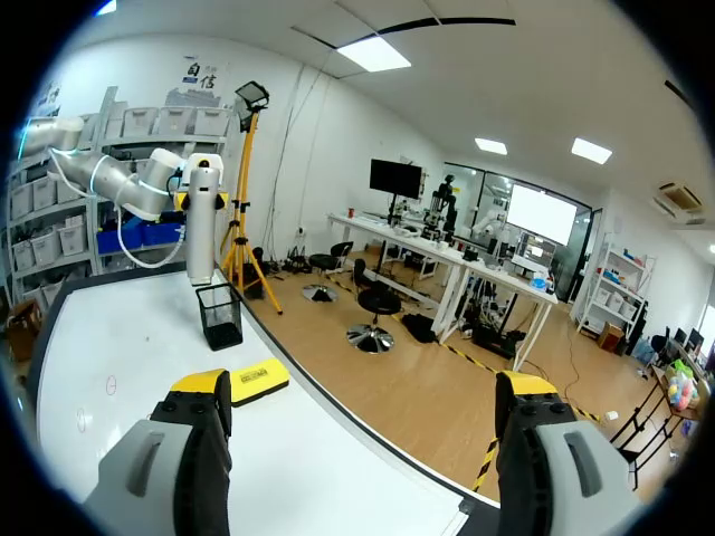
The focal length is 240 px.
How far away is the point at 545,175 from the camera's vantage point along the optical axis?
3794mm

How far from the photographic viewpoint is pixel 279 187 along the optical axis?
255.0 centimetres

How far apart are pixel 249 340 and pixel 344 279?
2.448m

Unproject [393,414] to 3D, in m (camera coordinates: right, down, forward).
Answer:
(0.170, 0.798, 1.150)

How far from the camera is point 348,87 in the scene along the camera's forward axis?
2.644 meters

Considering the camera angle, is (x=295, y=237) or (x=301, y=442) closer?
(x=301, y=442)

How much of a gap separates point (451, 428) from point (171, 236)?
7.644ft

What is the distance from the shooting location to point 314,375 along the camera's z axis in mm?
1343

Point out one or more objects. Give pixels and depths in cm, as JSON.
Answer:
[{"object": "probe", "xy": [202, 229], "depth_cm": 29.4}, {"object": "eraser", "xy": [256, 382], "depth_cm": 30.1}, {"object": "holder", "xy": [220, 316], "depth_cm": 36.1}]

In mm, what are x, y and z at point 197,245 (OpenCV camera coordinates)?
(-257, -44, 297)

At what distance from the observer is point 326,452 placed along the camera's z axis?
0.792 ft

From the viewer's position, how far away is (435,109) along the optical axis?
302.6 cm

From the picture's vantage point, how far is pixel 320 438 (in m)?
0.261

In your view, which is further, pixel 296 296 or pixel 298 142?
pixel 298 142

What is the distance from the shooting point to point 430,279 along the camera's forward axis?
11.368ft

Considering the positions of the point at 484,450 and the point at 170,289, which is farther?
the point at 484,450

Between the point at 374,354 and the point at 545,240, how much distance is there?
5.531ft

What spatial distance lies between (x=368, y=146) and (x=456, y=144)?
2.359 metres
